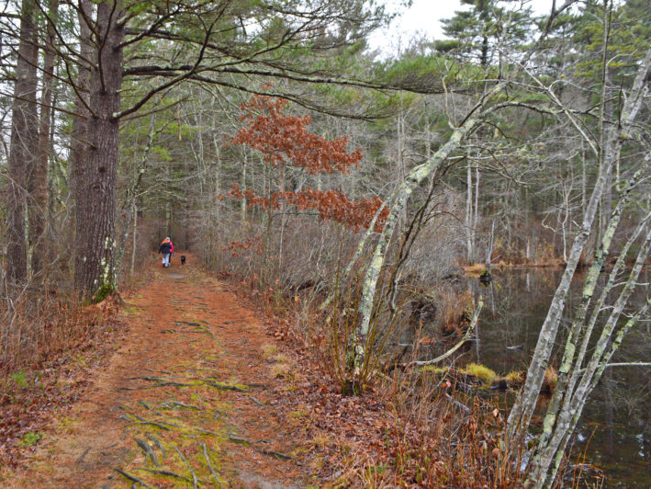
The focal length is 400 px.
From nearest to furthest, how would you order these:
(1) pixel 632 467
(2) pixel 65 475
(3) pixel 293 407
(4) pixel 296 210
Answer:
(2) pixel 65 475 < (3) pixel 293 407 < (1) pixel 632 467 < (4) pixel 296 210

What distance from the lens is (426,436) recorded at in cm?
375

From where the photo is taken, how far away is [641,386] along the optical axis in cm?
770

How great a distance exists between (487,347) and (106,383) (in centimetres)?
837

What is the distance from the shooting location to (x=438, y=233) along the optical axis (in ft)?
40.1

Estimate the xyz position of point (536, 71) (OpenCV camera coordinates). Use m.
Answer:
(2.15, -1.76, 4.13)

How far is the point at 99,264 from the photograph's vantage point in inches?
276

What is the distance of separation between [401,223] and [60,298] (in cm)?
626

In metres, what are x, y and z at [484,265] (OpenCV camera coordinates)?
(8.64, 1.12, 22.08)

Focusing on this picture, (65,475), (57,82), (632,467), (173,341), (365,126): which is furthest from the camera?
(365,126)

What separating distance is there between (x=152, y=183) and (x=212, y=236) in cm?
316

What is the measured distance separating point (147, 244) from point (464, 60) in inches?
774

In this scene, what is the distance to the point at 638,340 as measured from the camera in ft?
32.9

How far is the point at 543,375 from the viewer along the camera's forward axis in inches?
127

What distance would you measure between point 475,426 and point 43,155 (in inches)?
346

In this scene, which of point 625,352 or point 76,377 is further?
point 625,352

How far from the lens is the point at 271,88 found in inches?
413

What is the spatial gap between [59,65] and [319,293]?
6884 mm

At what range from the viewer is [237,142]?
1015 cm

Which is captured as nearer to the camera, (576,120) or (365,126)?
(576,120)

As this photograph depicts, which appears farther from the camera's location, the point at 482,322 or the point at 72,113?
the point at 482,322

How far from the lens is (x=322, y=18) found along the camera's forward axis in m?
6.09

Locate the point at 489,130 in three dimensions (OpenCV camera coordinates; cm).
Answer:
(850, -591, 2100)
